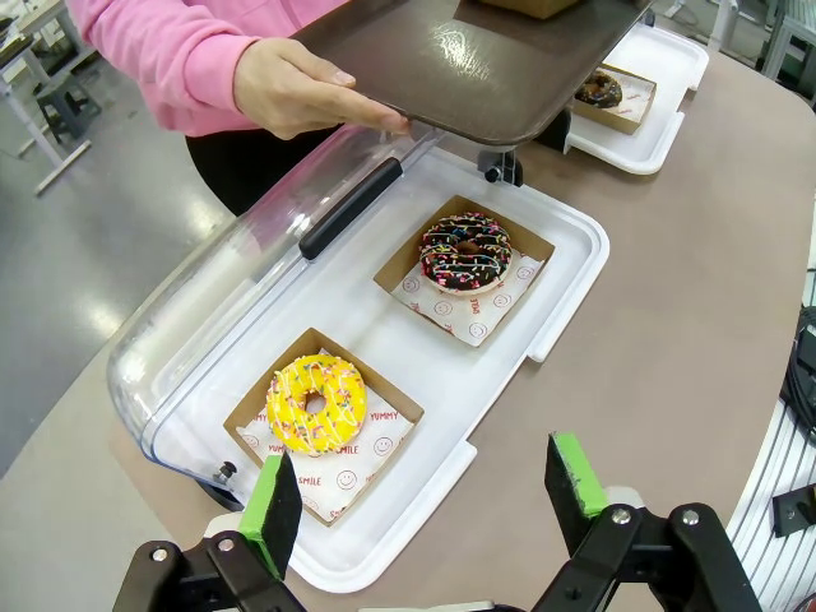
To move the view from the sprinkled chocolate donut near x=466, y=254 over to the yellow donut near x=321, y=432, should the frame pan right or left? Answer: Left.
If the image were flipped so that up becomes down, which side of the sprinkled chocolate donut near x=466, y=254 would the yellow donut near x=321, y=432 be on, right or left? Answer: Left.
After a horizontal flip (left swapped with right), which half of the image would the part of the cardboard box near x=619, y=117 be in, left or right? Answer: Left.
